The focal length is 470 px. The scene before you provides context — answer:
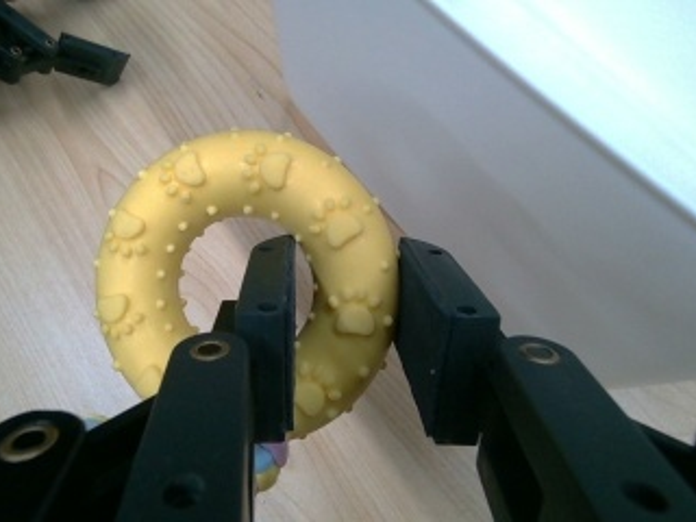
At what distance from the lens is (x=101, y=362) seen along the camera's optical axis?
0.232 metres

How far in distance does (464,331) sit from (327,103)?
0.601 feet

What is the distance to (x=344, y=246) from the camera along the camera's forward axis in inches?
3.69

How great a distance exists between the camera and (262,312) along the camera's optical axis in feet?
0.242

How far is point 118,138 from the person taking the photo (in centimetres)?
27.9

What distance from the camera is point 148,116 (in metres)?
0.286

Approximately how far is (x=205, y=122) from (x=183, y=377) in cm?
25.3

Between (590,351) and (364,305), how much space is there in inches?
4.70

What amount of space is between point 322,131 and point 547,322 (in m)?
0.154

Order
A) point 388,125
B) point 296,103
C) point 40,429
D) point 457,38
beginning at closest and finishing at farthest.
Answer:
1. point 40,429
2. point 457,38
3. point 388,125
4. point 296,103

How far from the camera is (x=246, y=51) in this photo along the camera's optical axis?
0.305m

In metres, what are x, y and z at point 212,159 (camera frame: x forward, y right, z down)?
(0.092, -0.027, -0.020)

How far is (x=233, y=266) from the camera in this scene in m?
0.252

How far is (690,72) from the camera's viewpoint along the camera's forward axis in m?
0.259

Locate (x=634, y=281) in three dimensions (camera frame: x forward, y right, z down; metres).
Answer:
(0.131, 0.075, 0.005)

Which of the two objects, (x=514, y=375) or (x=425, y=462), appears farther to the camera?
(x=425, y=462)

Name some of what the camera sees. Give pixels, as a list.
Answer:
- yellow ring [244,272]

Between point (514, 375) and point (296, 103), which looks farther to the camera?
point (296, 103)
